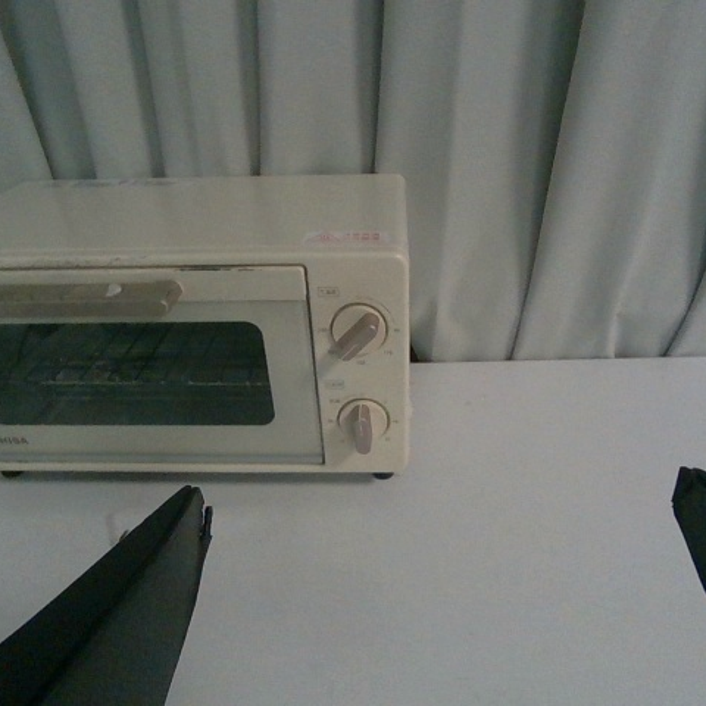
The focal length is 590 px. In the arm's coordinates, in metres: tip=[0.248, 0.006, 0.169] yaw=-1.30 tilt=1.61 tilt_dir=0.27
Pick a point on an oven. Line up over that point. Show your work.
Oven: pixel (162, 339)
Going straight down, the gripper lands: below the image
Gap right in the image ≈ -0.154 m
Gap up in the image ≈ 0.287 m
Image right, in the arm's axes = (cos(yaw), sin(yaw)) = (cos(-1.30), sin(-1.30)) = (0.267, -0.964)
Image up, in the arm's axes = (-sin(yaw), cos(yaw)) = (0.964, 0.267)
Move = gap right × image right + gap up × image up = -0.154 × (0.267, -0.964) + 0.287 × (0.964, 0.267) = (0.236, 0.225) m
New position = tip + move = (0.248, 0.006) + (0.236, 0.225) = (0.484, 0.231) m
Length of the move = √(0.236² + 0.225²) = 0.326 m
Lined up before the move (within 0.02 m)? 0.326 ≥ 0.02, so no
